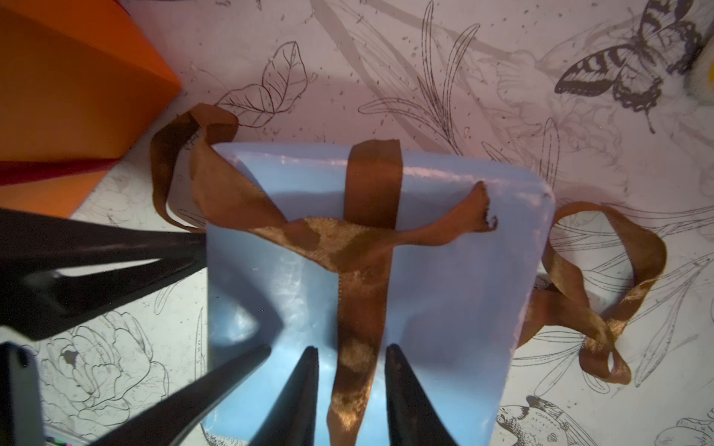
1. Want the orange gift box seen at x=87, y=84 farther from the image centre? Push it from which side, left or right?
Right.
2. If someone blew on the orange gift box seen at x=87, y=84 from the side facing away from the middle of the photo, which way would it drift in the image, right or left?
Right.
